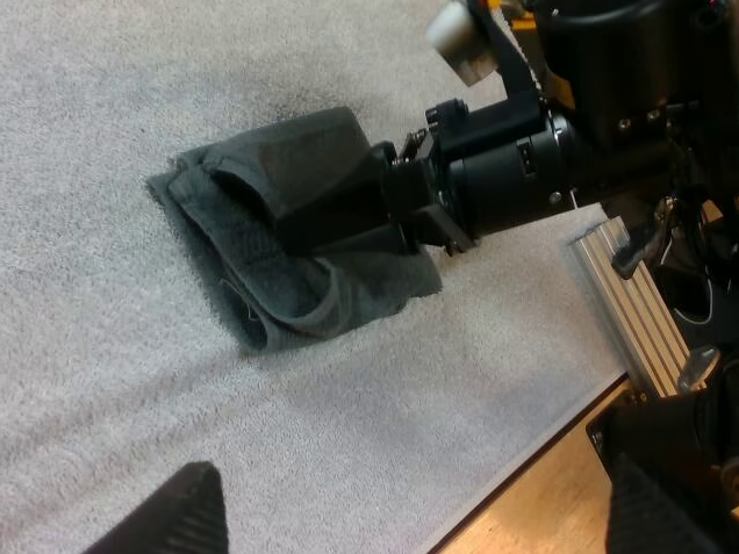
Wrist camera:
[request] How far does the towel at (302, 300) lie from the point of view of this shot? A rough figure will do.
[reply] 44 cm
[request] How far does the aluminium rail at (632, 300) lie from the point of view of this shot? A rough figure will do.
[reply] 71 cm
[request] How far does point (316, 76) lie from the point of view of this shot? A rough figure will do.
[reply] 52 cm
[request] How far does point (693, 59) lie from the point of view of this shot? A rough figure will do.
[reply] 27 cm
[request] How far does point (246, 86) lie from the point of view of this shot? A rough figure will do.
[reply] 48 cm
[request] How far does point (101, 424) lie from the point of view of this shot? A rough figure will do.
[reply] 35 cm
